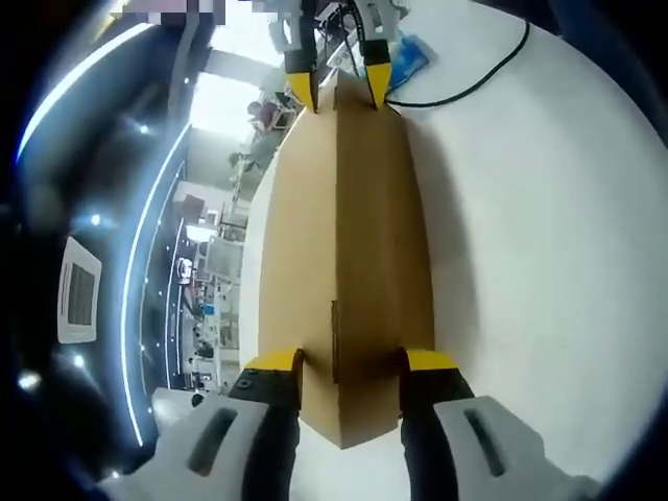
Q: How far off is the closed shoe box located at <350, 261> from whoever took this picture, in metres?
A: 0.117 metres
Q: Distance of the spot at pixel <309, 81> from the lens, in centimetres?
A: 14.7 centimetres
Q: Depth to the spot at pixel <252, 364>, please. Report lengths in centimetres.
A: 8.8 centimetres
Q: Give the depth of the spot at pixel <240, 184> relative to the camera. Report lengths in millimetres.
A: 3423 millimetres
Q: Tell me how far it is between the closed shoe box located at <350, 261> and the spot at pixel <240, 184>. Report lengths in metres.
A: 3.996 metres
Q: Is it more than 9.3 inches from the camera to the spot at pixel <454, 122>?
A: Nope
